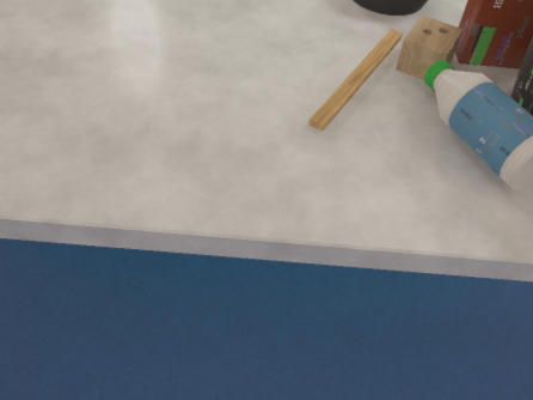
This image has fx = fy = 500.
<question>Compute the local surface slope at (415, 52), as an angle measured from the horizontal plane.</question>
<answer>~90°.</answer>
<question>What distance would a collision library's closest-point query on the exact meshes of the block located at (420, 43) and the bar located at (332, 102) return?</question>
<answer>~18 millimeters.</answer>
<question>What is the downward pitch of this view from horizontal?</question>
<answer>~49°.</answer>
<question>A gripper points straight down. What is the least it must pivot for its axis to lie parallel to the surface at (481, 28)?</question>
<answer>~0°.</answer>
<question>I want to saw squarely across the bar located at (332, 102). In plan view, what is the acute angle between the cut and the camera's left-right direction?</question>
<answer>~29°.</answer>
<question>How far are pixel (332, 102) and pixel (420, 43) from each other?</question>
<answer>~124 millimeters.</answer>
